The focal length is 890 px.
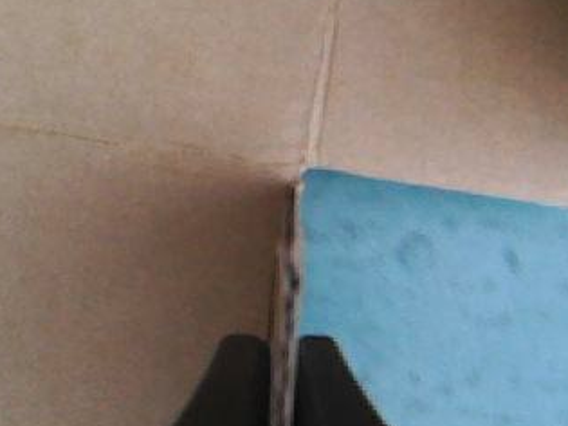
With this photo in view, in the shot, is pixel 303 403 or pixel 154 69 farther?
pixel 154 69

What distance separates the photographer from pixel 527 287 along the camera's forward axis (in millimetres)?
216

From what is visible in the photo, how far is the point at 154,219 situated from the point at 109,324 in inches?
1.02

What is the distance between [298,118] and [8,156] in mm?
67

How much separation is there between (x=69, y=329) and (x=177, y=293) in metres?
0.03

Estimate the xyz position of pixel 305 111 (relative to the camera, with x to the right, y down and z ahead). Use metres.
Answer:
(0.005, -0.024, 0.210)

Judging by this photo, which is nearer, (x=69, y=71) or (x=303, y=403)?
(x=303, y=403)

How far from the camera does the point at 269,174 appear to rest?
0.688 feet

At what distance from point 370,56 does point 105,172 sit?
69 mm

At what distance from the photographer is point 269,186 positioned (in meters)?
0.21

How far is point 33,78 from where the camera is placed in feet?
0.65

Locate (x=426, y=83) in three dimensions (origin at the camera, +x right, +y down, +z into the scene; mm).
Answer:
(35, -31, 216)

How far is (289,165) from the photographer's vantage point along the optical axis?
0.21 meters

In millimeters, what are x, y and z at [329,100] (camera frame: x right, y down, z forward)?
(11, -27, 211)

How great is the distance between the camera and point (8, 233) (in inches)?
7.87

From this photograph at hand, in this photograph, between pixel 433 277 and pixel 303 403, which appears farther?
pixel 433 277

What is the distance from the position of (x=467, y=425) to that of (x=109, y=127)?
10.9cm

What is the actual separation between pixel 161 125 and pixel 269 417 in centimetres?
11.3

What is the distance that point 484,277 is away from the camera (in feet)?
0.70

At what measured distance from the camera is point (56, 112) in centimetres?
20.0

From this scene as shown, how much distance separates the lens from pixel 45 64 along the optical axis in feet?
0.65
